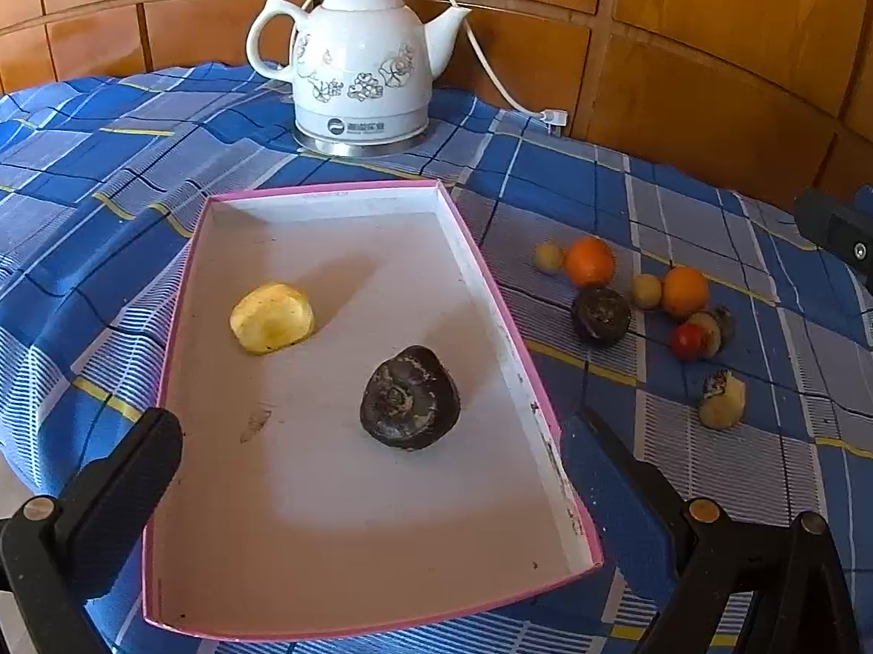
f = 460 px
Question: If you stood in front of the camera looking at it, would the small red fruit seen at x=688, y=341 be on your left?
Answer: yes

Question: Rotate this image 180 degrees: would the white kettle seen at x=363, y=69 then appear lower than the small red fruit seen at x=688, y=341?
Answer: yes

Question: To stop the small red fruit seen at x=688, y=341 from being pushed sideways into the yellow peeled fruit seen at x=272, y=317, which side of the small red fruit seen at x=688, y=341 should a stopper go on, right or left, as the camera sees it?
Answer: left

Question: If the true camera distance of the yellow peeled fruit seen at x=272, y=317 were mistakenly recorded as the distance of the white kettle seen at x=363, y=69, would the recorded value for the white kettle seen at x=363, y=69 be too high or too low?
Answer: too low

